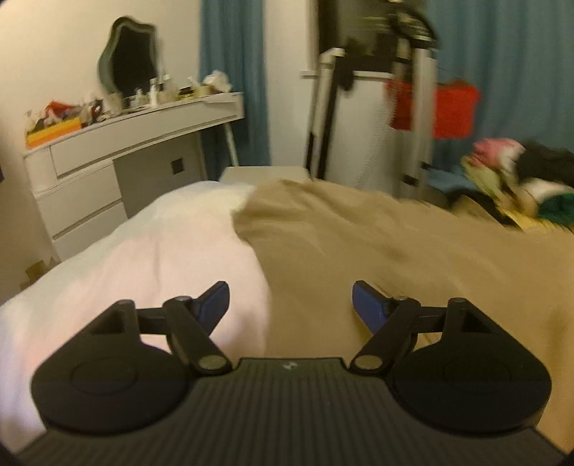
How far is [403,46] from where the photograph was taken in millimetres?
541

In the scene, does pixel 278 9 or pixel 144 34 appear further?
pixel 278 9

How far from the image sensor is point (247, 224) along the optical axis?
12.39 inches

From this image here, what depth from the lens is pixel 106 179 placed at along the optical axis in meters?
0.801

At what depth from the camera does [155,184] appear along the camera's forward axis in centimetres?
126.3

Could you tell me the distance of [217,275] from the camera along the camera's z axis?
9.74 inches

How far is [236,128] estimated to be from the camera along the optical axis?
4.877 ft

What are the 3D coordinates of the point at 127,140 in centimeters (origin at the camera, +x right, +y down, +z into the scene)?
(-61.4, -30.4, 83.3)

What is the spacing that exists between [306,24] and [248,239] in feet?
4.501

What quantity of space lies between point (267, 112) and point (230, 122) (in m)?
0.221

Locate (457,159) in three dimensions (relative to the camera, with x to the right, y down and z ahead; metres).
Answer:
(0.745, -0.275, 0.993)

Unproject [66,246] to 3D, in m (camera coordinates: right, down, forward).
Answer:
(-0.806, 0.092, 0.703)

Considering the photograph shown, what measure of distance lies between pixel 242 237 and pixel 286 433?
270 millimetres

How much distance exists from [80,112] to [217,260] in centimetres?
101.8

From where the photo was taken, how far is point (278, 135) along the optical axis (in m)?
1.495

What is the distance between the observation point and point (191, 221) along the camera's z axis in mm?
327

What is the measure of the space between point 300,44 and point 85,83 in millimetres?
1108

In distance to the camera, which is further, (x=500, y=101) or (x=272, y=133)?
(x=272, y=133)

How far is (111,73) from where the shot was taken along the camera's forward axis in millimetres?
904

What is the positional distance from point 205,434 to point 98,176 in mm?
1015

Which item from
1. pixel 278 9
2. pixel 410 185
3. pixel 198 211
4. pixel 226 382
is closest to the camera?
pixel 226 382

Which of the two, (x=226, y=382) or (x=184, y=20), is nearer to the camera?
(x=226, y=382)

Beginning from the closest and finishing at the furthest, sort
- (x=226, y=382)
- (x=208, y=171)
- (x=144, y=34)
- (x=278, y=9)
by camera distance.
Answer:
(x=226, y=382) → (x=144, y=34) → (x=278, y=9) → (x=208, y=171)
